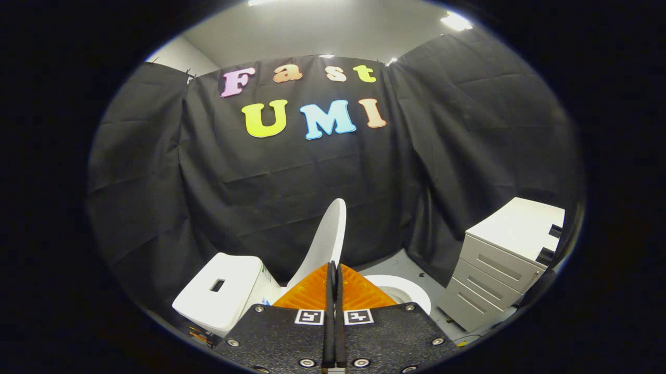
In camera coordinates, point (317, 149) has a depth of 107 centimeters.
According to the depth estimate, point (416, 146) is 110 centimeters from the camera.
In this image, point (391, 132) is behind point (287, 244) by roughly 19 centimeters.
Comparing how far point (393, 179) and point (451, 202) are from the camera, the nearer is point (451, 202).
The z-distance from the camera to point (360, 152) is 114 centimeters.
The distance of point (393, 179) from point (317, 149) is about 60 centimeters.
